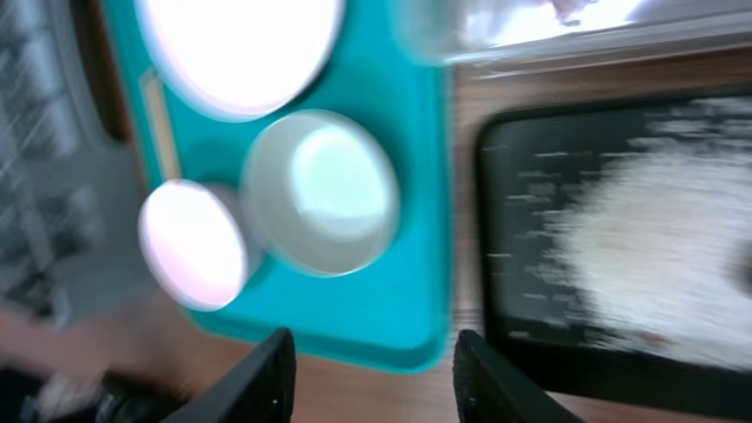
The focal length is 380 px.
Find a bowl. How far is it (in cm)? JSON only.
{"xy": [320, 189], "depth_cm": 31.9}
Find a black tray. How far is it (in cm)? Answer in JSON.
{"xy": [538, 333], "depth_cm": 28.7}
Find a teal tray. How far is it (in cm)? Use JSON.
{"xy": [367, 317], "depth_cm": 34.6}
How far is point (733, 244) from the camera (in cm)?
22.2
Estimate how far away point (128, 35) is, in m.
0.355
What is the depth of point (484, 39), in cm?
24.1
